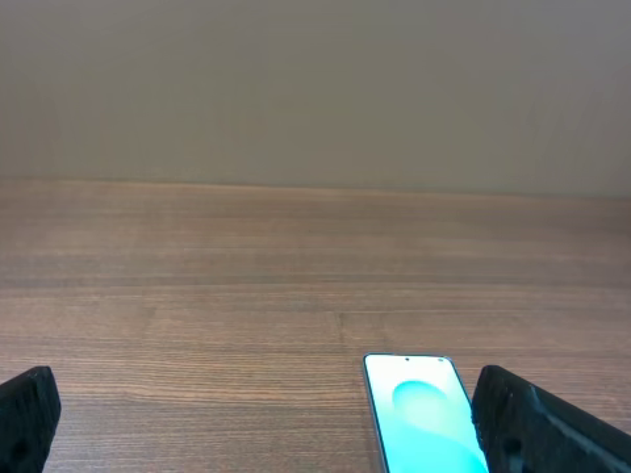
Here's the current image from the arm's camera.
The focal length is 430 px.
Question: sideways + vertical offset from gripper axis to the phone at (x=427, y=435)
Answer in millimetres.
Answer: The sideways and vertical offset from the gripper's axis to the phone at (x=427, y=435) is 102 millimetres right and 161 millimetres down.

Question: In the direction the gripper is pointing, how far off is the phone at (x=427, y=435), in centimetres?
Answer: For the fingertips to be even with the phone at (x=427, y=435), the arm must advance 11.7 centimetres.

